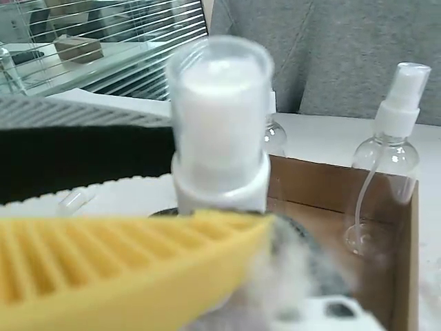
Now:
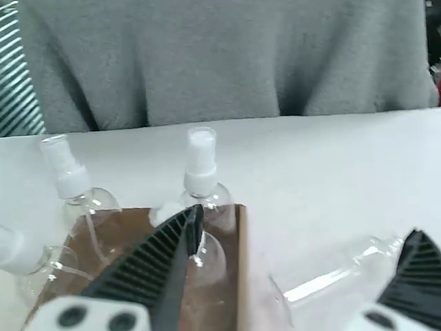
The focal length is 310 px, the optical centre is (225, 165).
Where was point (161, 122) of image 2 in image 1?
[313, 112]
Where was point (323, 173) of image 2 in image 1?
out of view
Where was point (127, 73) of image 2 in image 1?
[297, 57]
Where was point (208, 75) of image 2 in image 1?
[380, 68]
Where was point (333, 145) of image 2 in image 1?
out of view
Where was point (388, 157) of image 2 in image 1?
out of view
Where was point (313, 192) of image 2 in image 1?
out of view
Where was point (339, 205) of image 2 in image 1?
out of view
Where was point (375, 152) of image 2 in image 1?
out of view
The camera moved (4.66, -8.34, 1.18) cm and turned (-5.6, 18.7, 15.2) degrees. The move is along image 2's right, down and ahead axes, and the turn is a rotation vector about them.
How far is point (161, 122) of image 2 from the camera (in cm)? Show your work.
In image 1: (313, 112)
Lens distortion: small
Corrected for the turn = (313, 112) rotated by (5.6, -18.7, -15.2) degrees = (191, 74)
Disparity in y = 74 − 122 = -48 px
Pixels from centre = 74 − 165 = -91 px
Depth = (focal length × move down − pixels from centre × move ahead) / disparity = (310 × (-8.34) − (-91) × 1.18) / (-48) = (-2585.4 − (-107.38)) / (-48) = -2478.02 / (-48) = 51.6 cm
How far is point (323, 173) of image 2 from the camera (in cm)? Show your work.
In image 1: out of view, so can't triangulate
Estimated depth ≈ 39.5 cm
